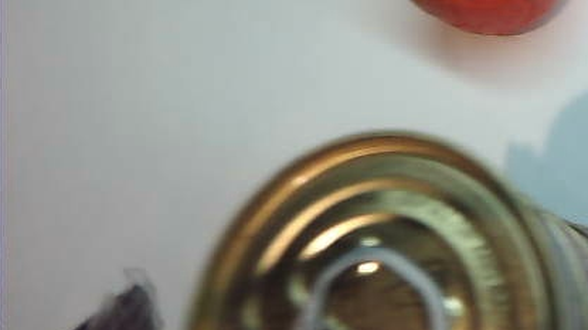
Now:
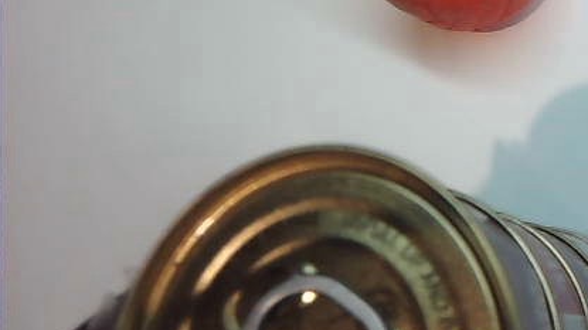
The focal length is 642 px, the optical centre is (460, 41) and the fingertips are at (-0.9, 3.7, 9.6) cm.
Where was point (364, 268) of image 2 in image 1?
[420, 241]
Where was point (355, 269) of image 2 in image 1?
[412, 242]
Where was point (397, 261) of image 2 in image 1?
[451, 235]
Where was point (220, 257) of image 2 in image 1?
[288, 230]
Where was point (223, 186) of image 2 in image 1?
[293, 167]
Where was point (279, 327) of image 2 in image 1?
[343, 294]
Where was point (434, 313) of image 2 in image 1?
[483, 282]
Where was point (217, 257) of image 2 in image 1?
[285, 230]
